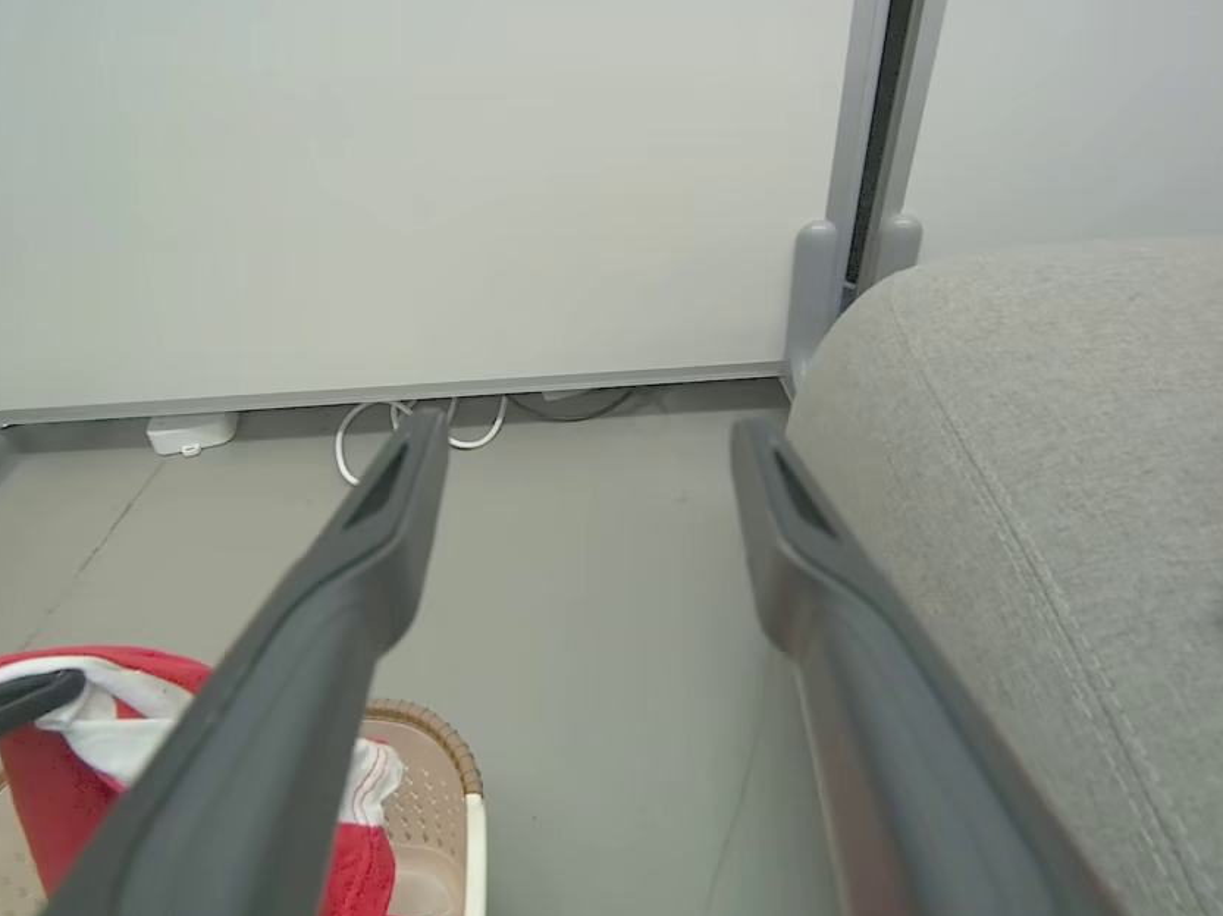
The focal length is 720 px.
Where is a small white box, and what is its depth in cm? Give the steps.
Location: (185, 436)
Endpoints: (150, 437), (235, 432)
Size in pixels = √((235 − 150)² + (437 − 432)²) = 85 px
True size ≈ 9.7 cm
Depth = focal length × true size ÷ size in pixels = 720 × 9.7 ÷ 85 = 82.2 cm
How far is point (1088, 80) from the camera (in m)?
0.61
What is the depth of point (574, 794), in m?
0.52
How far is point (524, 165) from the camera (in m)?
0.65
